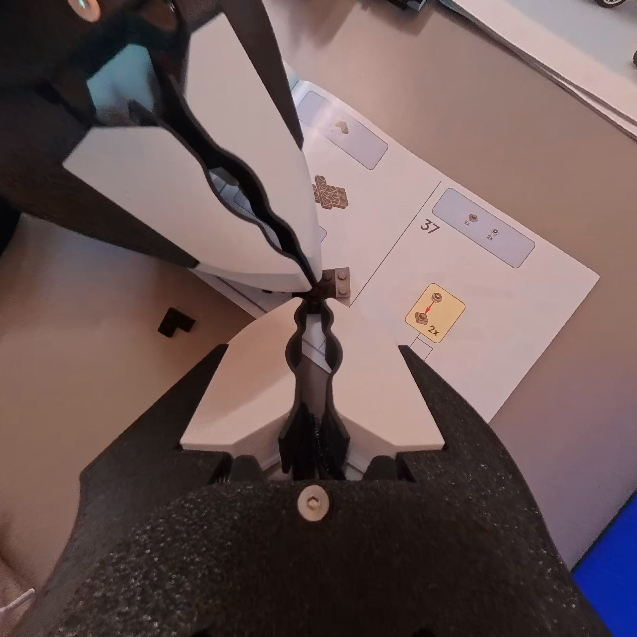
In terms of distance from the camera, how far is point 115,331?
162 millimetres

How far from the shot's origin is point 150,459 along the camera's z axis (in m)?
0.060

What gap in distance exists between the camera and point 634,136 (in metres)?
0.139

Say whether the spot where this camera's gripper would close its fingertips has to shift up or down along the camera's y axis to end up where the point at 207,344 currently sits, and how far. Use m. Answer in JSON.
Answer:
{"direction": "down", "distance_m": 0.024}

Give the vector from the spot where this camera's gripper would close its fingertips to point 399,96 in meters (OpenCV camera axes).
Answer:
(0.047, -0.116, 0.005)

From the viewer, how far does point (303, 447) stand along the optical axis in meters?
0.147

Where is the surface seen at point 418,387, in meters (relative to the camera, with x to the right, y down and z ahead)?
(0.030, 0.021, 0.080)

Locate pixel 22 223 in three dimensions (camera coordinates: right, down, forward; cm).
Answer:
(-18.6, -6.0, 16.8)

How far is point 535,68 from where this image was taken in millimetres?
145

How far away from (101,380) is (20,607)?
141 millimetres

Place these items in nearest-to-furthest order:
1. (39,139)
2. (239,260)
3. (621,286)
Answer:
(39,139), (239,260), (621,286)

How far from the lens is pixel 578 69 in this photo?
0.460 feet

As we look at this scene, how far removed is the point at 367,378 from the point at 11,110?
0.361 ft

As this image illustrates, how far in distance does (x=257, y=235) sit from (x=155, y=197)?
0.111 feet

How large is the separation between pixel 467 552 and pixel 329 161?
169 millimetres

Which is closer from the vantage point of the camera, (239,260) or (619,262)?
(239,260)

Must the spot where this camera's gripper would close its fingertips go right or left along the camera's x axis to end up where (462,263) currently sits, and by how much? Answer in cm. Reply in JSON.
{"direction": "right", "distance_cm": 8.1}

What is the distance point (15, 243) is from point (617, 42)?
360 millimetres

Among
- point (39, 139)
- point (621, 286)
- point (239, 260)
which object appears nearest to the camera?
point (39, 139)

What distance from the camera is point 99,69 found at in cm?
7.7

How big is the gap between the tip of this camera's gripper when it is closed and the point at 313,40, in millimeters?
153

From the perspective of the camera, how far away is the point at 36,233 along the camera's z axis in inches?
6.57

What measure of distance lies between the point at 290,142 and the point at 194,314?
107 mm

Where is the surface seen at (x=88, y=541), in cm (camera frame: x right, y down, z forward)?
(-4.1, 4.0, 4.8)

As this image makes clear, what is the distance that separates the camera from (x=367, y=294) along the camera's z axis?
15.0 cm

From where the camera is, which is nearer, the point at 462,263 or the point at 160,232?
the point at 160,232

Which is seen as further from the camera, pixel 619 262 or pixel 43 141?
pixel 619 262
